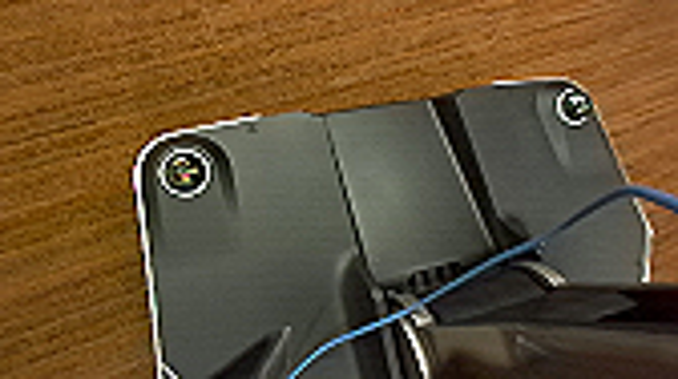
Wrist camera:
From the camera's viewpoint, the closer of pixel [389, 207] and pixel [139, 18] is pixel [389, 207].
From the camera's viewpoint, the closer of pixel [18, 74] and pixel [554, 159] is pixel [554, 159].
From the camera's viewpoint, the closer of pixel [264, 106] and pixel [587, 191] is pixel [587, 191].
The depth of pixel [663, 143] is 94 centimeters.
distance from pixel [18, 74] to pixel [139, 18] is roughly 23 centimeters
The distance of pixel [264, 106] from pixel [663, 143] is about 101 centimeters.
